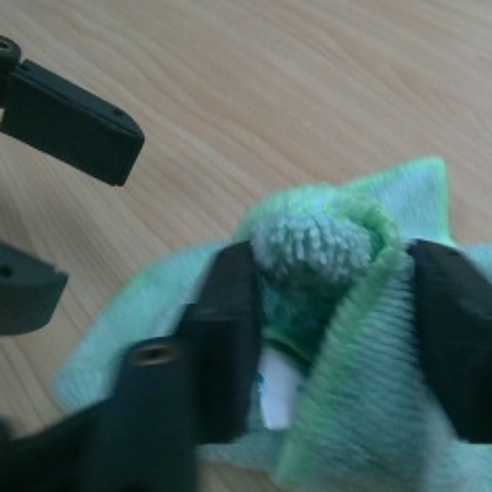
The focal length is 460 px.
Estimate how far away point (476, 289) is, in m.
0.081
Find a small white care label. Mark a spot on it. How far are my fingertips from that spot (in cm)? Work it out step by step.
Where the fingertips would meet: at (332, 285), depth ~ 11.2 cm
Small white care label: at (279, 379), depth ~ 9.7 cm
Forward = object depth - fingertip depth = 9.7 - 11.2 = -1.5 cm
Right of the fingertips ~ -1.2 cm
Down from the fingertips ~ 1.9 cm
Distance = sqrt(forward**2 + right**2 + down**2) = sqrt((-1.5)**2 + (-1.2)**2 + 1.9**2) = 2.7 cm
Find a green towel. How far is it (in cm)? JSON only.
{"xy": [367, 446], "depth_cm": 8.9}
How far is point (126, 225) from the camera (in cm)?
20.0
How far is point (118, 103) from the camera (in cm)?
25.7
